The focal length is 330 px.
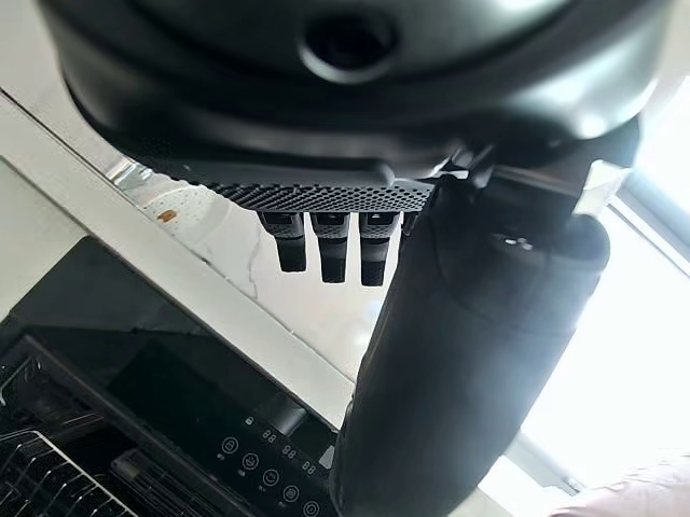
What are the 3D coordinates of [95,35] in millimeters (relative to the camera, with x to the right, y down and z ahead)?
(-34, -30, 41)

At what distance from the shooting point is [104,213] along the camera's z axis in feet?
0.99

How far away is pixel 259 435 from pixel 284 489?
0.186 feet

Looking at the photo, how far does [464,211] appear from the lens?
0.06 meters

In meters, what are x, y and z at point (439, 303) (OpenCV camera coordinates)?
(0.015, 0.006, 0.061)

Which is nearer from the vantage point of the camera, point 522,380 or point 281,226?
point 522,380

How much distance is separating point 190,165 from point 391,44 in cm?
4.0

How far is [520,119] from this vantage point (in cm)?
4.7

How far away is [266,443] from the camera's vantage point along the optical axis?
32.4 centimetres

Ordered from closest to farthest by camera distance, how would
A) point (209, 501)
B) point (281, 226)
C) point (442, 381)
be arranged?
1. point (442, 381)
2. point (281, 226)
3. point (209, 501)

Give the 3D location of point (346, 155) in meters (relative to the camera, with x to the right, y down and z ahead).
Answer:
(-0.002, -0.019, 0.053)

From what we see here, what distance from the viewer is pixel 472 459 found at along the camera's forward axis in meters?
0.07

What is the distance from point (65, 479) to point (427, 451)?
16.25 inches

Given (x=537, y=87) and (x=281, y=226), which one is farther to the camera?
(x=281, y=226)

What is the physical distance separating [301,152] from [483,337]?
0.04 m

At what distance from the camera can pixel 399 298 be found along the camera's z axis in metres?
0.07

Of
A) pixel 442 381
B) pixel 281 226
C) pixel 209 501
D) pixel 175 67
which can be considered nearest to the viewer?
pixel 175 67

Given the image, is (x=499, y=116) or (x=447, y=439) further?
(x=447, y=439)

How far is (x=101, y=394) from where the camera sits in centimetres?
30.5

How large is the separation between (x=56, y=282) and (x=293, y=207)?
0.33 metres

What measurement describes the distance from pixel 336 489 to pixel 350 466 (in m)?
0.01

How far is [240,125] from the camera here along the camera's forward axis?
0.05 meters

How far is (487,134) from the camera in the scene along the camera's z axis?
0.05 meters
